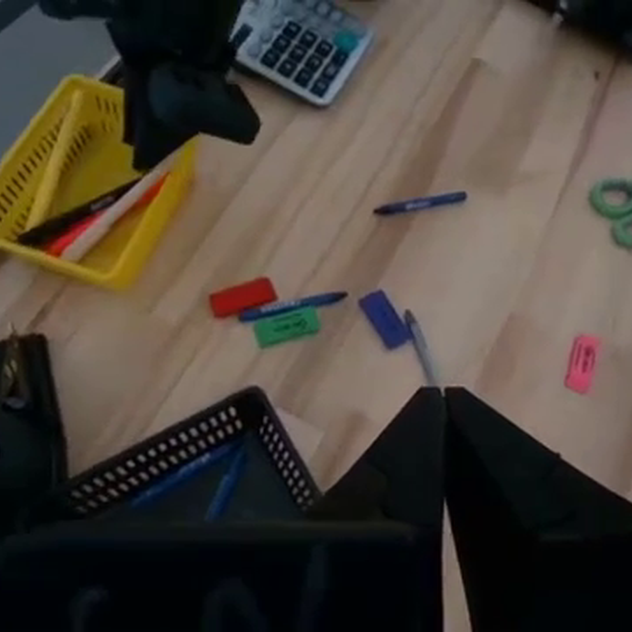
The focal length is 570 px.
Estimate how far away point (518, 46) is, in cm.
61.5
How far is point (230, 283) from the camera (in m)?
0.45
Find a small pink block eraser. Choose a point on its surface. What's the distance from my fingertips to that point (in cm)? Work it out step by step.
Where the fingertips would meet: pixel (451, 420), depth: about 11.0 cm
Small pink block eraser: pixel (583, 350), depth: about 48.0 cm
Forward = object depth - fingertip depth = 48.0 - 11.0 = 37.0 cm
Right of the fingertips: about 14.7 cm
Down from the fingertips: about 0.6 cm
Distance = sqrt(forward^2 + right^2 + down^2) = sqrt(37.0^2 + 14.7^2 + 0.6^2) = 39.8 cm
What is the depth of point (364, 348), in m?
0.45
